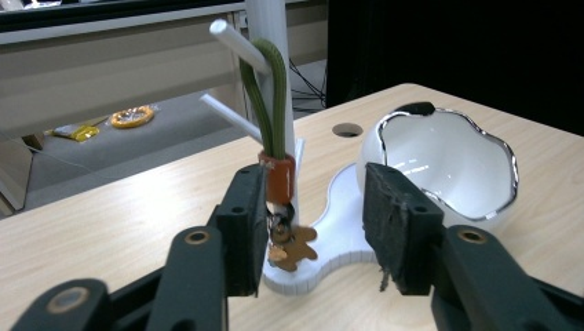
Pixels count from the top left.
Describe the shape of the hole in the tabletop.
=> round
How far into the scene is the stand at <272, 28>, counting from the camera? Give it in cm. Digits only.
=> 15.1
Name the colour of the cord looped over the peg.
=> green
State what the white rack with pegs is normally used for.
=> hanging small items
The keychain at <276, 171> or the surface at <117, 64>: which one is farther away from the camera?
=> surface at <117, 64>
Tell me the distance from the camera to the bowl at <446, 166>. Give it in cm. Digits only.
=> 31.4
